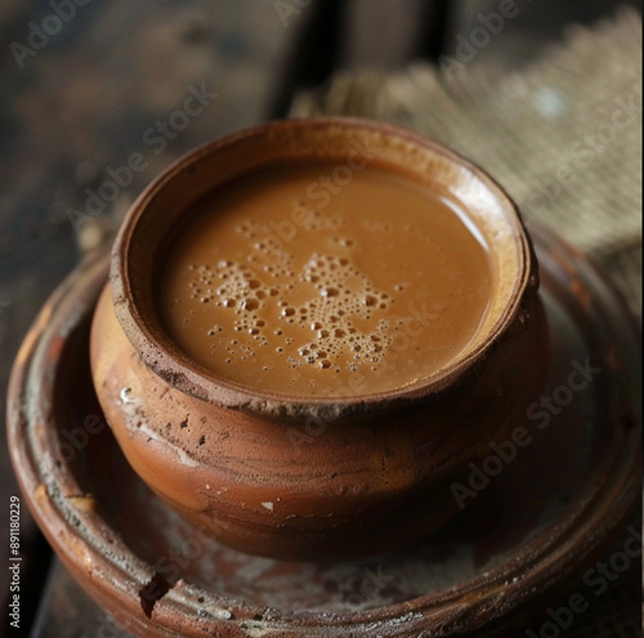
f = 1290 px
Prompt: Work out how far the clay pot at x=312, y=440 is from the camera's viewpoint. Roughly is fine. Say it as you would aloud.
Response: twenty-six centimetres

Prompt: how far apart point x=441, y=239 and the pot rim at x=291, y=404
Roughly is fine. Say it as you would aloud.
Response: six centimetres

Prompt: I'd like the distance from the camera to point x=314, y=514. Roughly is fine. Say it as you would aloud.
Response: twenty-six centimetres

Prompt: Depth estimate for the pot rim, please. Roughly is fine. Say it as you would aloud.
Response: twenty-four centimetres

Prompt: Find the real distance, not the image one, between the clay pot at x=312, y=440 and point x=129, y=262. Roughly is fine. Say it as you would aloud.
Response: five centimetres

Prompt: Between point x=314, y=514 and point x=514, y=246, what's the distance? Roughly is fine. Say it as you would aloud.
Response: seven centimetres

